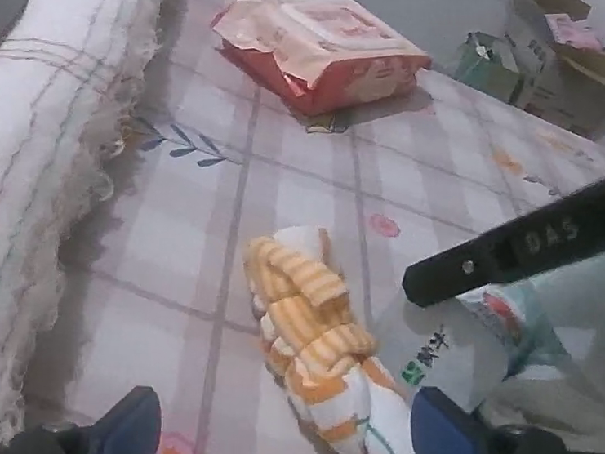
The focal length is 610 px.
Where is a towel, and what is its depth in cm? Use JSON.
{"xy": [315, 346], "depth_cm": 24.7}
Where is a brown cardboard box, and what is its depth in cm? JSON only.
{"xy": [565, 91], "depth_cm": 167.3}
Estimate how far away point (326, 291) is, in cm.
25.2
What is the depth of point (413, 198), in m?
0.430
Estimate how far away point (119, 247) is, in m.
0.284
